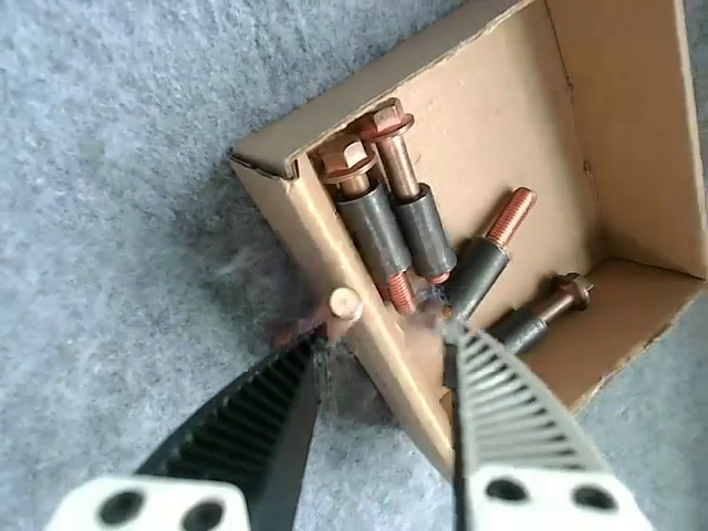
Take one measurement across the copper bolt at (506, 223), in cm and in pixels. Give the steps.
Physical size ≈ 2.7 cm
Edge pixels: (494, 243), (529, 189)
Size in the image = √((529 − 494)² + (243 − 189)²) = 64 px
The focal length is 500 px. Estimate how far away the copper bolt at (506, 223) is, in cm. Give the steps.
Distance = focal length × physical size ÷ size in the image = 500 × 2.7 ÷ 64 = 21.1 cm
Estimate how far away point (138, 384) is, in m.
0.166
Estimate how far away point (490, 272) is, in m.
0.200
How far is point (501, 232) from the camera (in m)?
0.207
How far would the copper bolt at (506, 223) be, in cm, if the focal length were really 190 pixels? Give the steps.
Distance = focal length × physical size ÷ size in the image = 190 × 2.7 ÷ 64 = 8.0 cm
